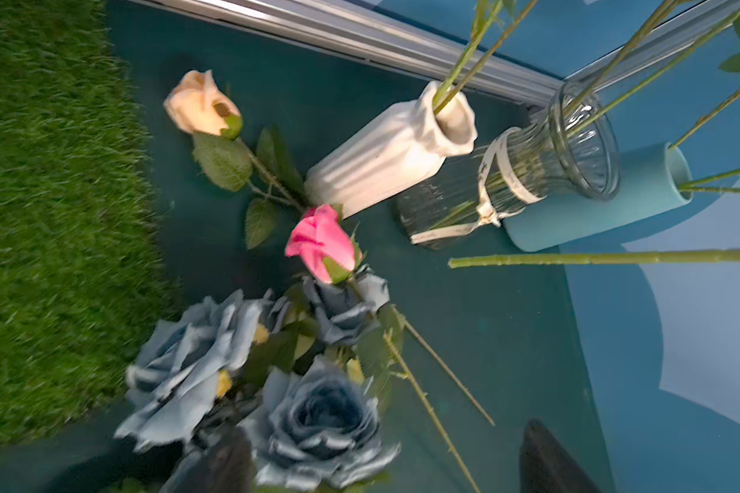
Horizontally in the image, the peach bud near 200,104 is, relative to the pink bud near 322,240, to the left.
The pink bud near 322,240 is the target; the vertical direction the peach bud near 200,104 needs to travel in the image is down.
